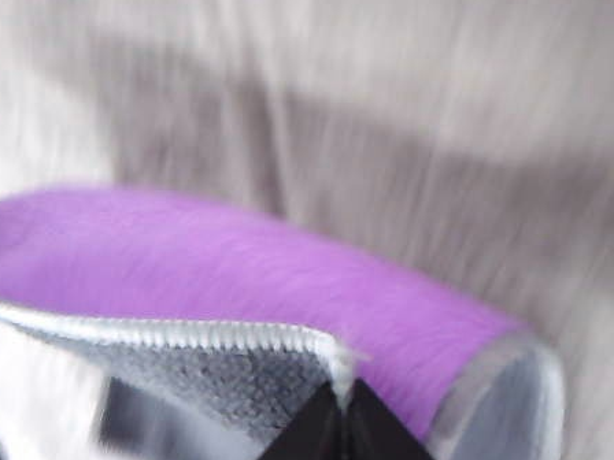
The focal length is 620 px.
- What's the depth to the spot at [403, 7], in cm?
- Roughly 15.8cm from the viewpoint.
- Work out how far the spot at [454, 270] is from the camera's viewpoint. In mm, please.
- About 161mm.
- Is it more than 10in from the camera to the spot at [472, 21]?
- No
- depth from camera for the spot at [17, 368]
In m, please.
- About 0.510m.
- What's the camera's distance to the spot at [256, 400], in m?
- Close to 0.151m.
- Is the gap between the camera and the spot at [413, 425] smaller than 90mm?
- No
